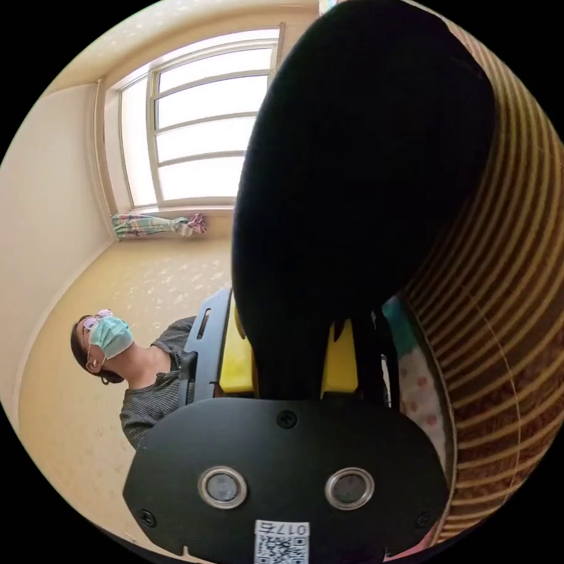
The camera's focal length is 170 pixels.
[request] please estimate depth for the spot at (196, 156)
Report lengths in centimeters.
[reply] About 126.2 cm.
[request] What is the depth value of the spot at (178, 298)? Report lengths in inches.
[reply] 42.5 in.
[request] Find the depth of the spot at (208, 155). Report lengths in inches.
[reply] Somewhere near 49.7 in.
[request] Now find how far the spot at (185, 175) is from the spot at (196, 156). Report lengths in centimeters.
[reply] Estimated: 23.5 cm.
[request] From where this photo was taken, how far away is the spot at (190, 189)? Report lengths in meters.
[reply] Its depth is about 1.487 m.
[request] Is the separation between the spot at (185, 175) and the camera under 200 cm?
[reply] Yes.
